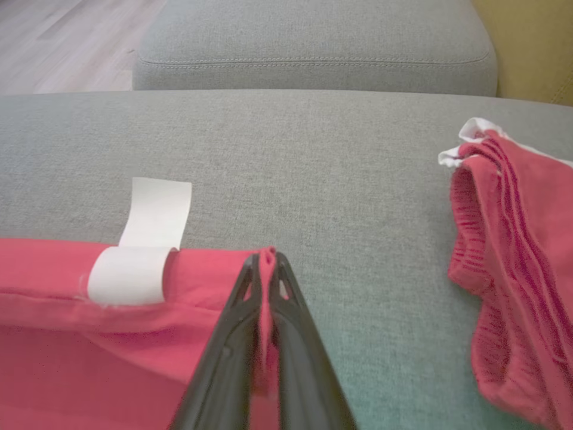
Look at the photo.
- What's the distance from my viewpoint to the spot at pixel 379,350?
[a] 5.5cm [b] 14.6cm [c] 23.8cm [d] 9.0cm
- b
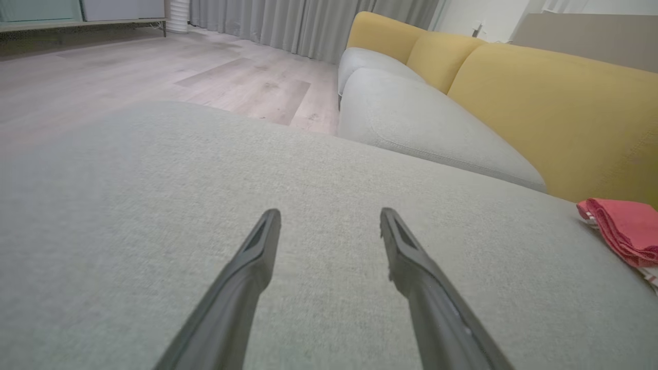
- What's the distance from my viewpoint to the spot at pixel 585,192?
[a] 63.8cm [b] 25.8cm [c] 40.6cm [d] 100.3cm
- a
